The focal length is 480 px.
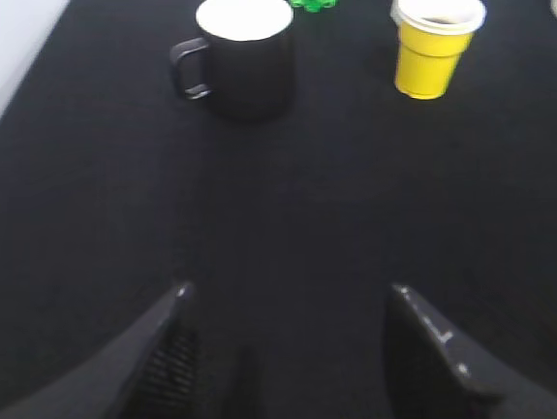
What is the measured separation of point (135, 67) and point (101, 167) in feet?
0.451

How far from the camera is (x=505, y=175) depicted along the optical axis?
384mm

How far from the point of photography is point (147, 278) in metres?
0.318

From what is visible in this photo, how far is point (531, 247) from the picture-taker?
33.9cm

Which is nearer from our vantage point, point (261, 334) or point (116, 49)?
point (261, 334)

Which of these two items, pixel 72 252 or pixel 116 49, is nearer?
pixel 72 252

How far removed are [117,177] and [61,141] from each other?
0.224 ft

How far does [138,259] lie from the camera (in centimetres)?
32.8

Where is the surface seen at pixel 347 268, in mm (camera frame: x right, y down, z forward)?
(47, 40, 326)

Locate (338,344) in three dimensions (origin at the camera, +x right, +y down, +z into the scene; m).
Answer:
(0.036, 0.081, 0.292)

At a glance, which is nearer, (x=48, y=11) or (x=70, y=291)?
(x=70, y=291)

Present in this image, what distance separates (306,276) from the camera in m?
0.321

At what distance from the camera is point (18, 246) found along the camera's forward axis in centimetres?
33.3

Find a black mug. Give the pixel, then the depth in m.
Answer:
[239,47], 0.371 m

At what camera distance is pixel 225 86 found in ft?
1.306

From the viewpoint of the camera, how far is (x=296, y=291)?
314mm

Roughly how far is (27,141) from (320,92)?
0.852ft

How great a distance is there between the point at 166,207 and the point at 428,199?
0.655ft
